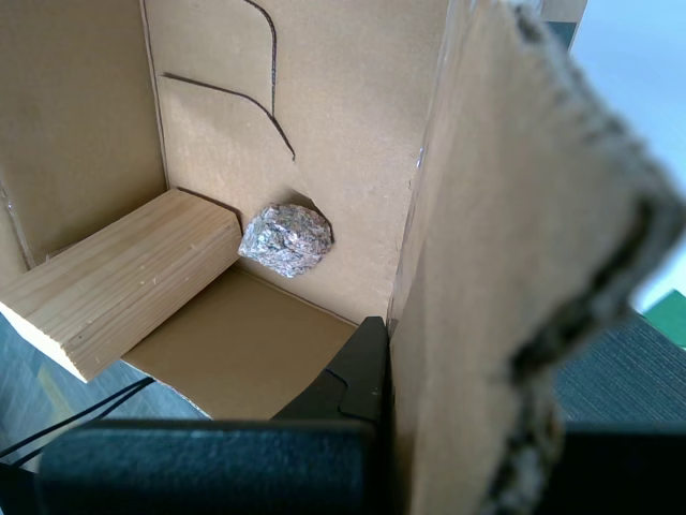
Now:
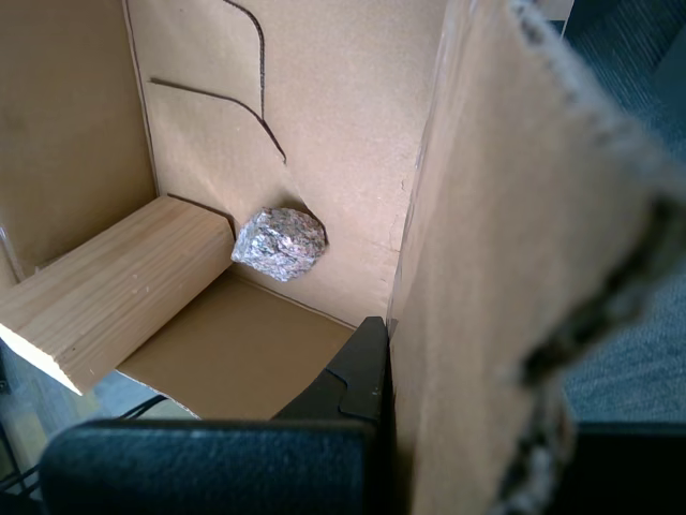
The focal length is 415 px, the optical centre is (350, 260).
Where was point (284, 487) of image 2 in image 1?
on the gripper
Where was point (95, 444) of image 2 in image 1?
on the gripper
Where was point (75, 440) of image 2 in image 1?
on the gripper
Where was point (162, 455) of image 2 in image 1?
on the gripper
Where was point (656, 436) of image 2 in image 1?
on the gripper
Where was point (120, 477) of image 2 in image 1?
on the gripper
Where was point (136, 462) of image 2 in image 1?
on the gripper
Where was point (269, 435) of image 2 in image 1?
on the gripper
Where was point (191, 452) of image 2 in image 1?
on the gripper
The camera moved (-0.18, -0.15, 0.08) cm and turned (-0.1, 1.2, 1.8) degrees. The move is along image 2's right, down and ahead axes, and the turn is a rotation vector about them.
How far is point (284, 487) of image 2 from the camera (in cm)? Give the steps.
Match in image 1: it moves with the camera, so can't triangulate
Estimated depth: about 3.3 cm
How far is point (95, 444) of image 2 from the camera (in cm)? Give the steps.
Match in image 1: it moves with the camera, so can't triangulate
Estimated depth: about 3.1 cm
